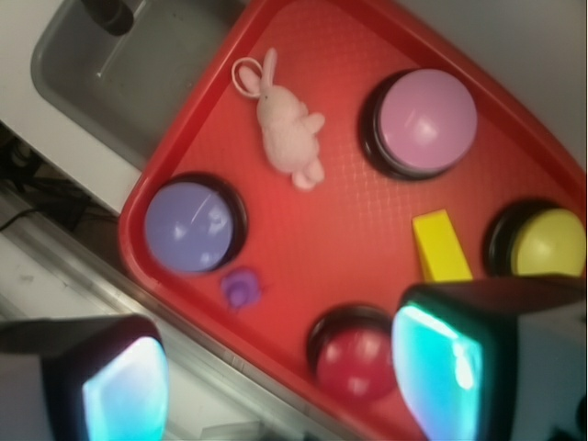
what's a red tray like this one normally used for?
It's used for holding or carrying things.
Depth estimate for the small fluffy pale-pink plush bunny at [287, 129], please.
Roughly 234 mm
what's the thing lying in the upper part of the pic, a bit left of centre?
It's a pale pink plush bunny.
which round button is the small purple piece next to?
It's next to the blue-purple button with the black base.
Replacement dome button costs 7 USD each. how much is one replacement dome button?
7 USD
